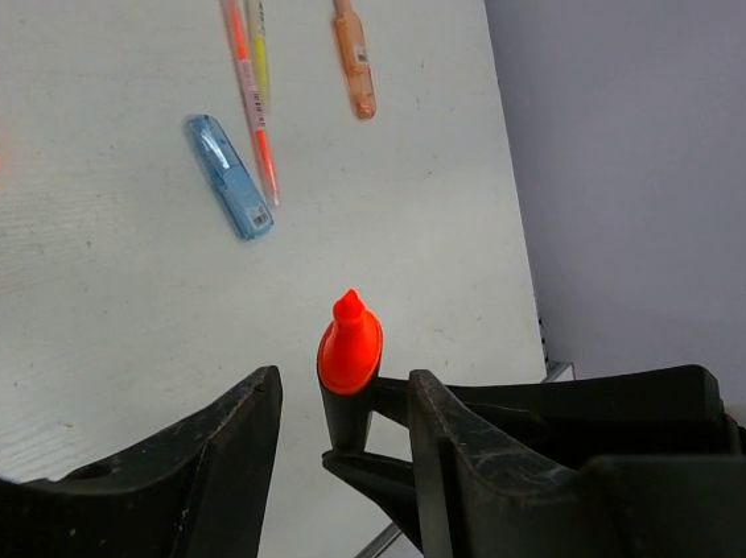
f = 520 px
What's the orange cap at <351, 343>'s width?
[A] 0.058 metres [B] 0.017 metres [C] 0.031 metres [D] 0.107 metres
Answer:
B
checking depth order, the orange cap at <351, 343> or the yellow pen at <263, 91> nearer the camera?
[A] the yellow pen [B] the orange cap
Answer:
B
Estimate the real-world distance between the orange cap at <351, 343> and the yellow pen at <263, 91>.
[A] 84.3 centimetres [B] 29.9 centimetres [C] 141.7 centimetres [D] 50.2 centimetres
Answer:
B
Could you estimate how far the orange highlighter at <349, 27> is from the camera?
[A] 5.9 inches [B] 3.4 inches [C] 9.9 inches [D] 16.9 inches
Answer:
D
